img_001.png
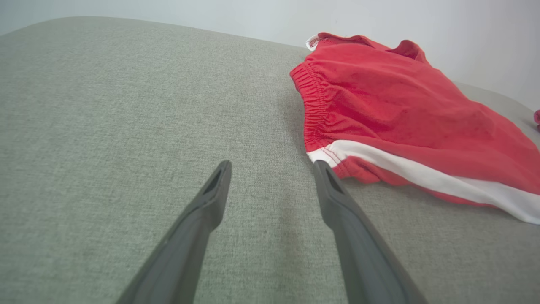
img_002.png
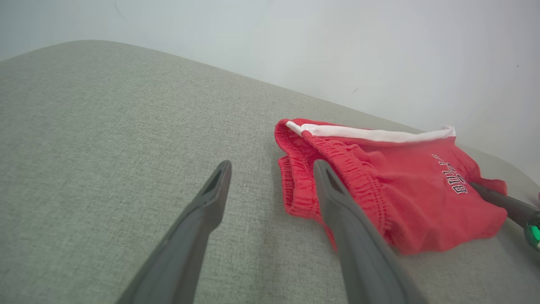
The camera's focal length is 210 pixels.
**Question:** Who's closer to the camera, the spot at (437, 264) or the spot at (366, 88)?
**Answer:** the spot at (437, 264)

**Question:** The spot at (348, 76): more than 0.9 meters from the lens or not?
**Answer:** no

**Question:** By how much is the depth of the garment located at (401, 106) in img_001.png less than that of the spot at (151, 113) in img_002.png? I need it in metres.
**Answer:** 0.046 meters

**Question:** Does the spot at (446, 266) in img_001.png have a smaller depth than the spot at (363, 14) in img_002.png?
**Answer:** yes

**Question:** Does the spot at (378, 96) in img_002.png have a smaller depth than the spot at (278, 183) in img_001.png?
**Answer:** no

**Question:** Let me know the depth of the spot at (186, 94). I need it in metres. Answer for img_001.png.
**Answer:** around 0.187 meters

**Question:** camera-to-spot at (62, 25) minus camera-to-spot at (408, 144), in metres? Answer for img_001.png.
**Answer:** around 0.088 meters

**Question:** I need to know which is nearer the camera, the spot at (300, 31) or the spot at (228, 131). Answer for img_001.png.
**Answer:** the spot at (228, 131)

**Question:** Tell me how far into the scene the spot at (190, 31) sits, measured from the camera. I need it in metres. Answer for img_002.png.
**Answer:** around 0.452 meters

